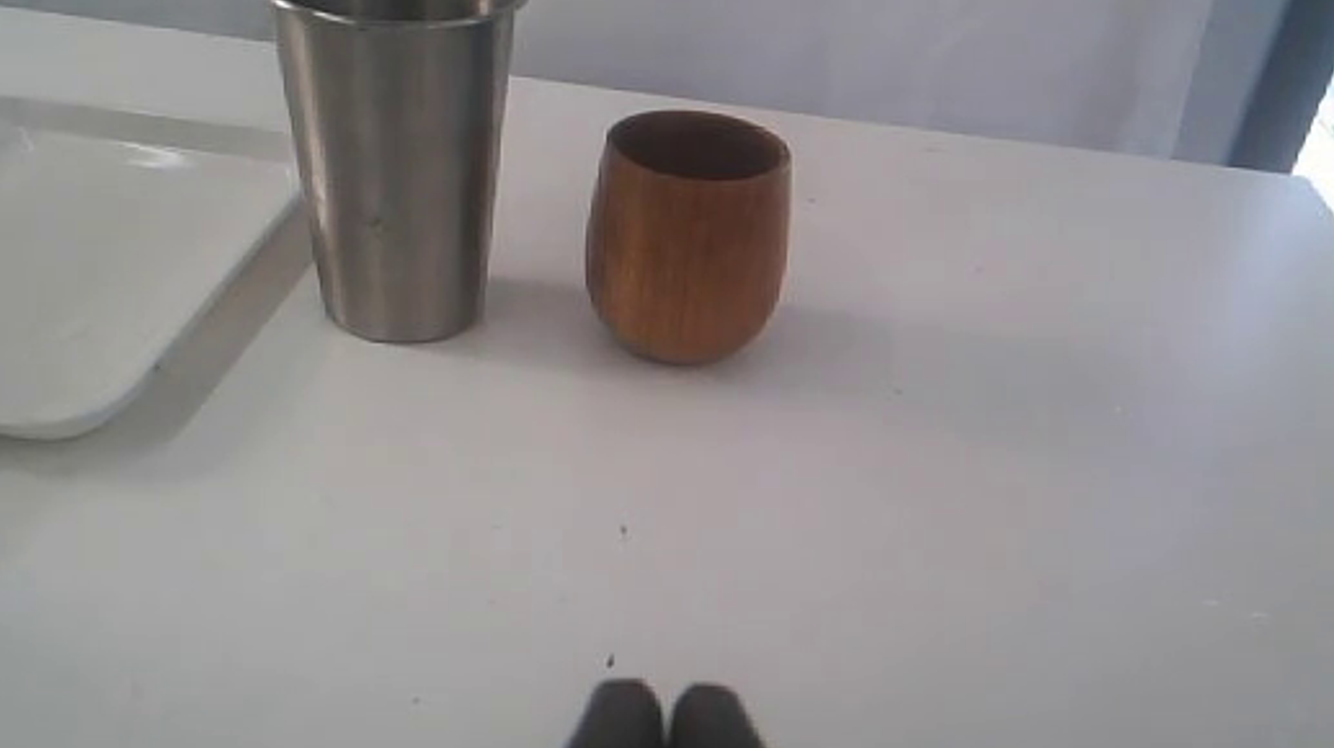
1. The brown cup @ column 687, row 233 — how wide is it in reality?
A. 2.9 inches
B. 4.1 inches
A.
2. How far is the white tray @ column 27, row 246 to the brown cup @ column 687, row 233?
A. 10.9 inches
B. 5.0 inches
A.
